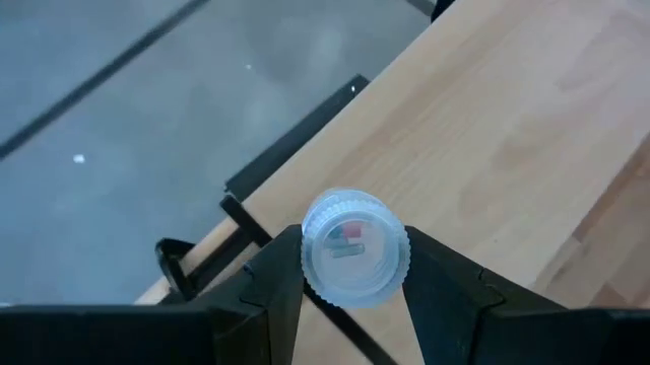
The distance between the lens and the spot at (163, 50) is 1.527 m.
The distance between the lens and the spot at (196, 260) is 0.385 m.
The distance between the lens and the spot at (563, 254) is 0.373 m.
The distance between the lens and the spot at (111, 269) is 1.260 m.
